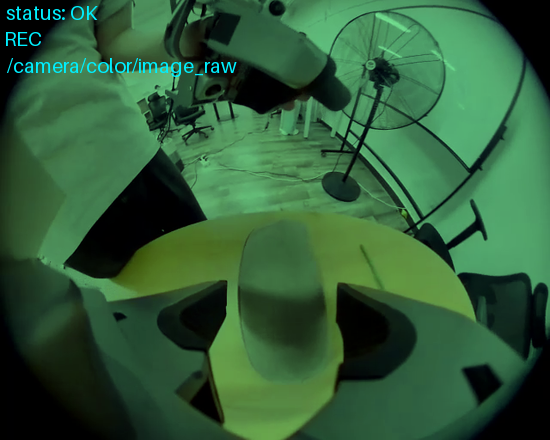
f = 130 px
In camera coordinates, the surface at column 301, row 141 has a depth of 1.7 m.
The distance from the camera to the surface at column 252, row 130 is 1.9 m.
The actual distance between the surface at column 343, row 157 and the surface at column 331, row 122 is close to 0.9 m.
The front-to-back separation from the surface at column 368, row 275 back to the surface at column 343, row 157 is 1.3 m.
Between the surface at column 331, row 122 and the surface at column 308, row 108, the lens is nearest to the surface at column 308, row 108.
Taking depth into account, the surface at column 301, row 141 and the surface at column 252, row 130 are 0.9 m apart.
